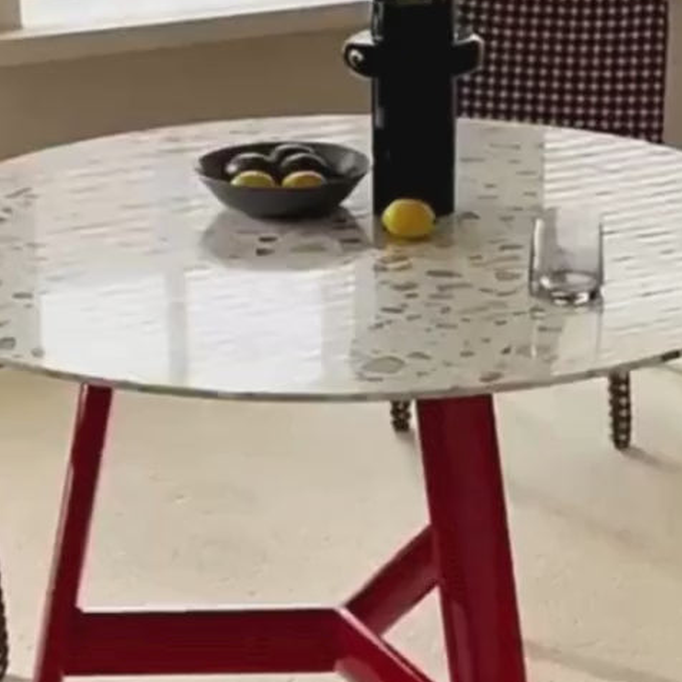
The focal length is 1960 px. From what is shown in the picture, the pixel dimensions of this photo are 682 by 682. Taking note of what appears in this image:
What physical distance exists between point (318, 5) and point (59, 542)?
7.45ft

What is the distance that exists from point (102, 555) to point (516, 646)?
1.03 m

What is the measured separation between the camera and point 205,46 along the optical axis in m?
4.35

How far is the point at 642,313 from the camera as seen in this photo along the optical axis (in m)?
2.01

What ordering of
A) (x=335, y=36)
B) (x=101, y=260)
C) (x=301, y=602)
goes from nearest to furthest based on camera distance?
(x=101, y=260)
(x=301, y=602)
(x=335, y=36)

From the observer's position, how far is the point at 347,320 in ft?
6.57

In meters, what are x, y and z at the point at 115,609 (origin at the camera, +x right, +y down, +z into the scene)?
(-0.30, 0.36, 2.62)

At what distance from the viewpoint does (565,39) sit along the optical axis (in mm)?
3256

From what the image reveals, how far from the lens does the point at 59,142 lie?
424 cm

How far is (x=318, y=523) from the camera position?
3081 mm

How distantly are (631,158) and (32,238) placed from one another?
0.81 meters

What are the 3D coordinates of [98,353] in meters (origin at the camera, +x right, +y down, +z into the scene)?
(-0.24, 0.01, 1.92)

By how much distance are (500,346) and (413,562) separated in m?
0.61

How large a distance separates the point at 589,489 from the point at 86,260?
49.9 inches

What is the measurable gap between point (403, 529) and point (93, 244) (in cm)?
99

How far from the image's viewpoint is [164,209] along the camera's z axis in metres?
2.36

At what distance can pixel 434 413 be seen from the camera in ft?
6.64

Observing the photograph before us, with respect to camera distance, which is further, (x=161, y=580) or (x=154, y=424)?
(x=154, y=424)

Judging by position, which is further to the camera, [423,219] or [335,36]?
[335,36]

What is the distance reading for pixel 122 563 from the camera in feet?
9.66

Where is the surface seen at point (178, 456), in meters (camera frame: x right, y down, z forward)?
(-0.28, 0.20, 3.32)

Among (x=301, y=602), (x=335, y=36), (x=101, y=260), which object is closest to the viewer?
(x=101, y=260)

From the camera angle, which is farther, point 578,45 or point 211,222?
point 578,45
